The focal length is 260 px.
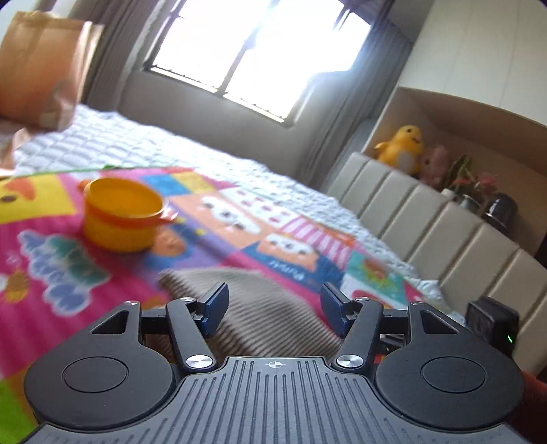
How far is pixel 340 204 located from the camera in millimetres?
1374

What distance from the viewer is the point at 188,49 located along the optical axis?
159.3 cm

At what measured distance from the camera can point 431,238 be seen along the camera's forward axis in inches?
34.34

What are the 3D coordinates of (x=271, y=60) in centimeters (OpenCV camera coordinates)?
(-1.9, -139.9, 183.7)

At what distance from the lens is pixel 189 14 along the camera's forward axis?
56.59 inches

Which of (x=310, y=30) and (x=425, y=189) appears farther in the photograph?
(x=310, y=30)

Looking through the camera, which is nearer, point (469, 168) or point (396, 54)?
point (469, 168)

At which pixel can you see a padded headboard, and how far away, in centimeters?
(444, 232), 83.0 centimeters

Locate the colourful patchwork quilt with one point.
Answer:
(51, 297)

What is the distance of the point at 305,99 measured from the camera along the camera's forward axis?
6.576 ft

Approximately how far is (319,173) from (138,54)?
182.2 centimetres

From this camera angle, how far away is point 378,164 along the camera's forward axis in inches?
48.80

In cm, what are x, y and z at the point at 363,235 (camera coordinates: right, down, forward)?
(37.1, 3.6, 100.8)

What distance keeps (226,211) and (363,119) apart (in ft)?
6.359

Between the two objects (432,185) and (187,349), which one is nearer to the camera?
(187,349)

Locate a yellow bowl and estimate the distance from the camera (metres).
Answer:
[121, 218], 0.266 metres

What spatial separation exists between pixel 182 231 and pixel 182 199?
0.127m

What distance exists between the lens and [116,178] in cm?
33.4

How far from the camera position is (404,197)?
1045 mm

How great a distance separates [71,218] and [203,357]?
1.110ft
